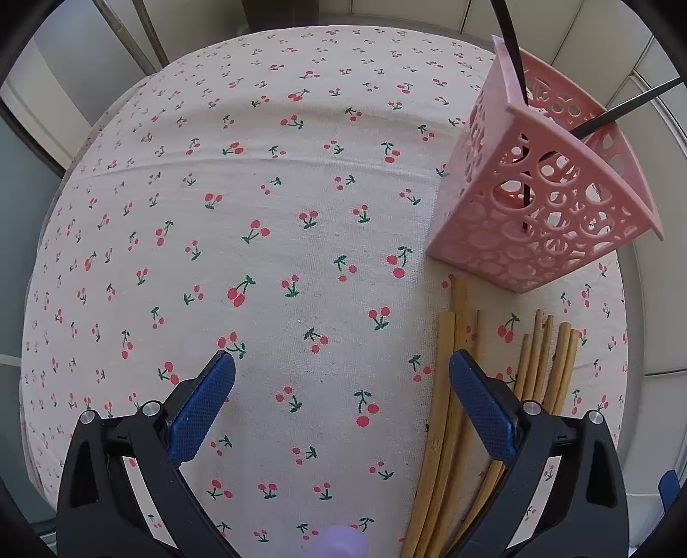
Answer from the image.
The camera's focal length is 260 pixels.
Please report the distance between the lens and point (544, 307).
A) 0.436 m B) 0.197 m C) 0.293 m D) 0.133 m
D
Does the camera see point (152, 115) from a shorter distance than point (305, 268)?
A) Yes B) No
B
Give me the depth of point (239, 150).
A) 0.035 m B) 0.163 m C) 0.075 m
B
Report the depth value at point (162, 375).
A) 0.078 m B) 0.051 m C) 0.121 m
C
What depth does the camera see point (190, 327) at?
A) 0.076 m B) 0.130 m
B
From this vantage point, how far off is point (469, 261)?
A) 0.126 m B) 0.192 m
A
